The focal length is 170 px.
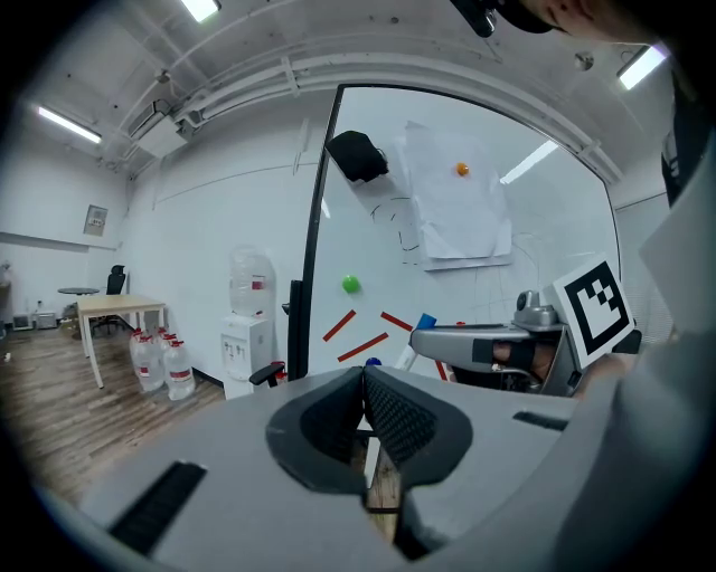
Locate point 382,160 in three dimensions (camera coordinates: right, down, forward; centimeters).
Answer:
(3.9, -21.9, 25.6)

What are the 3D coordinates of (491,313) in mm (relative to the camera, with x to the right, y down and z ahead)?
(265, 58, 286)

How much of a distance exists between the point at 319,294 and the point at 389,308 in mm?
132

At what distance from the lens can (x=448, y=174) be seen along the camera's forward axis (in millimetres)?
291

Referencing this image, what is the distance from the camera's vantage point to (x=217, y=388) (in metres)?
1.235

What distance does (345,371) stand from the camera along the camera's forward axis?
0.101m

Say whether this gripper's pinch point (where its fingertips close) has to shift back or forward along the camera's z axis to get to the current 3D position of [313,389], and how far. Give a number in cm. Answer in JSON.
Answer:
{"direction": "back", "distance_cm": 3.5}

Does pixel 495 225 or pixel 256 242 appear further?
pixel 256 242

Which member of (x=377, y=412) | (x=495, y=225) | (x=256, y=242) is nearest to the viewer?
(x=377, y=412)

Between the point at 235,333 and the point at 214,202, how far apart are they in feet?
4.547

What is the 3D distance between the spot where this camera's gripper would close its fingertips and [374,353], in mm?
205

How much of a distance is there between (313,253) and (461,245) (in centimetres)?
27.9

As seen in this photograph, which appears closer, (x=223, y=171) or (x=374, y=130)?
(x=374, y=130)

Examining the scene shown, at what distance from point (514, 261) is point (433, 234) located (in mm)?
200

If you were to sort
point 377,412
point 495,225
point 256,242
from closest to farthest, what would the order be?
1. point 377,412
2. point 495,225
3. point 256,242

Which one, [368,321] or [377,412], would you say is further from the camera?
[368,321]

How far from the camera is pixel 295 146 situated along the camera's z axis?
1.236 m

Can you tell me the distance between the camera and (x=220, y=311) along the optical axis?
4.102ft

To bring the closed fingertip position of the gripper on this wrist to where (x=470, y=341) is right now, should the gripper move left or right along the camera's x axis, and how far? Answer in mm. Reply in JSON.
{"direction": "right", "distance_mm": 79}

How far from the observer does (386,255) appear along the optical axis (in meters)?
0.301

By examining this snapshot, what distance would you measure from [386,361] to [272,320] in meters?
1.135

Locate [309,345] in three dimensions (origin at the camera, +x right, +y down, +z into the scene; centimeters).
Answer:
(-9.7, 11.9, 30.8)

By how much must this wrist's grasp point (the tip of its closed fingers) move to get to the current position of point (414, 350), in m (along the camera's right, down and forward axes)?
(0.045, 0.011, 0.044)

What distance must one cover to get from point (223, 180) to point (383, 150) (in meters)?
1.961

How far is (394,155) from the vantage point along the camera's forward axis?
301 millimetres

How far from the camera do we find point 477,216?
286 millimetres

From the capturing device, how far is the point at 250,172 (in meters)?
1.275
